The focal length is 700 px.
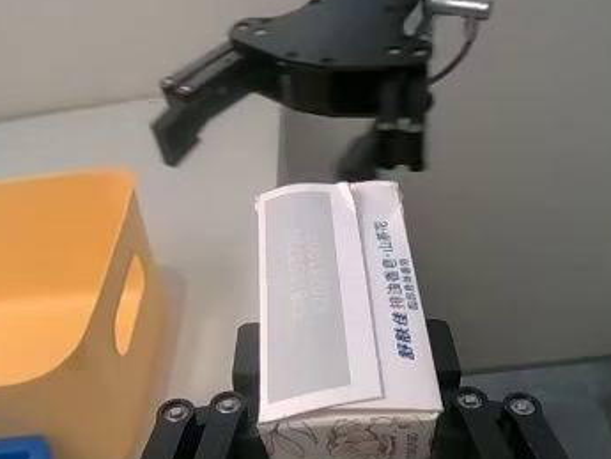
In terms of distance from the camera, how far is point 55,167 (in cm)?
71.2

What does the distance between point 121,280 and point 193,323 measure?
0.336ft

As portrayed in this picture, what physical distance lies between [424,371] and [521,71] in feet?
2.337

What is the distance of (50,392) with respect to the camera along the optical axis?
34.6 cm

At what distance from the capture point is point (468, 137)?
33.22 inches

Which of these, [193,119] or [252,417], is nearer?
[252,417]

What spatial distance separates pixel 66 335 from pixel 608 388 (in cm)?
93.0

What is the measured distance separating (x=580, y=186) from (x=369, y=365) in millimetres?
823

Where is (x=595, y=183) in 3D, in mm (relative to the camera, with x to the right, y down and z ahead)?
(373, -59, 890)

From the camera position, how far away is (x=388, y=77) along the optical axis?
0.845 ft

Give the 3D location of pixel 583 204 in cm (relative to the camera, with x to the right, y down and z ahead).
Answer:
(36.5, -3.2, 91.0)

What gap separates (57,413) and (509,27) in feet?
2.033

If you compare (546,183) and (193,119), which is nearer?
(193,119)

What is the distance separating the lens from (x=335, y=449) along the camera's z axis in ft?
0.484

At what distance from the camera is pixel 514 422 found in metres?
0.145

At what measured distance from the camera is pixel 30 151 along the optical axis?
74.6 centimetres

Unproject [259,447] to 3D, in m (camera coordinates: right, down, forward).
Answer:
(-0.010, 0.047, 0.148)

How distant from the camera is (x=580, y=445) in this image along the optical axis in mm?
1036

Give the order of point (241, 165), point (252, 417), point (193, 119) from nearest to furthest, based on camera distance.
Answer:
point (252, 417) → point (193, 119) → point (241, 165)

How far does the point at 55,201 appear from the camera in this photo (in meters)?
0.463

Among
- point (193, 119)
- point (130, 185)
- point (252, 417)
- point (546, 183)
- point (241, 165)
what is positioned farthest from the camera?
point (546, 183)

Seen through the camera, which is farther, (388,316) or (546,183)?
(546,183)

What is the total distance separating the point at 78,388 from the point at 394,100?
22.3 centimetres
